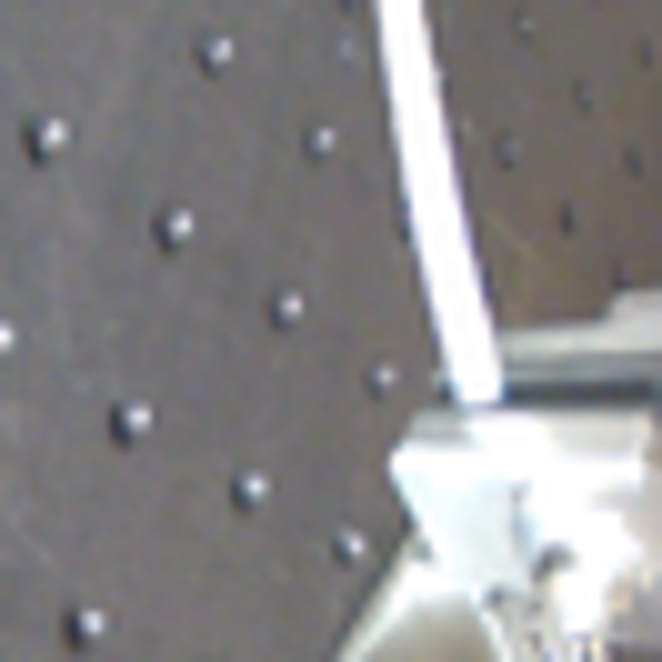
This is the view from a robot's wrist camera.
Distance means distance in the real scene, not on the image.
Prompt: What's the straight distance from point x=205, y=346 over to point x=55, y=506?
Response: ~3.3 cm.

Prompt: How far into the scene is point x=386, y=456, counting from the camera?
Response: ~19.2 cm.

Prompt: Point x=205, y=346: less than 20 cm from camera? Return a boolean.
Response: True

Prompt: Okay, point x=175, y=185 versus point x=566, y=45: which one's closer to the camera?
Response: Point x=175, y=185.

